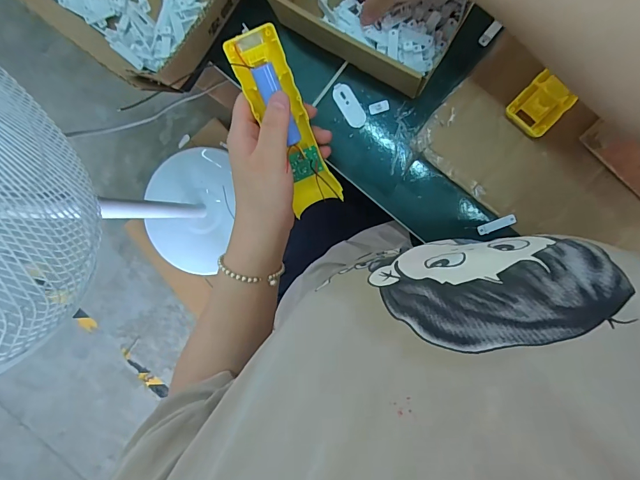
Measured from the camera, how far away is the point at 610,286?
0.634ft

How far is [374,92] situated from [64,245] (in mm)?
344

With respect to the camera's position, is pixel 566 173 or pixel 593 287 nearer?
pixel 593 287

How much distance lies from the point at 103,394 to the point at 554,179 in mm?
1509

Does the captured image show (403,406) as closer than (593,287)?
Yes

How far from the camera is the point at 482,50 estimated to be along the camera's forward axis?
1.236ft

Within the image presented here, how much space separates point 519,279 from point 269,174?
0.618ft

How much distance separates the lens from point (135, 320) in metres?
1.265

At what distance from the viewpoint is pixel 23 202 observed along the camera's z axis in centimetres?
36.1

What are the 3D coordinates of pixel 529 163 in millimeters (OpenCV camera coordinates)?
(212, -78, 380)

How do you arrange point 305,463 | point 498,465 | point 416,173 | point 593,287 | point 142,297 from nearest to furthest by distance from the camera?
point 498,465 → point 305,463 → point 593,287 → point 416,173 → point 142,297

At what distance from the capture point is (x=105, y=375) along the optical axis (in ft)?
4.318

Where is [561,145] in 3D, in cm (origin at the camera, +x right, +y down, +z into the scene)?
(23.8, -9.3, 37.1)

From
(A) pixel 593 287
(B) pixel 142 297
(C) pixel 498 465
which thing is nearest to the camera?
(C) pixel 498 465

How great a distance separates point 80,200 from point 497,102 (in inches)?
17.04

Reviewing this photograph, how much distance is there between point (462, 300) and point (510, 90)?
0.847ft

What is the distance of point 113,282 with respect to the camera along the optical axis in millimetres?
1211

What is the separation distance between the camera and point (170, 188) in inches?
43.19

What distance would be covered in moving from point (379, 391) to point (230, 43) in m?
0.267

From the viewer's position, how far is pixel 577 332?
0.178 metres

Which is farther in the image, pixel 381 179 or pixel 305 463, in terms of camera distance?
pixel 381 179

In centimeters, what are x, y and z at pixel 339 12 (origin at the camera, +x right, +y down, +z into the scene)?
(2.0, -23.1, 38.1)

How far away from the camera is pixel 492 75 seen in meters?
0.373
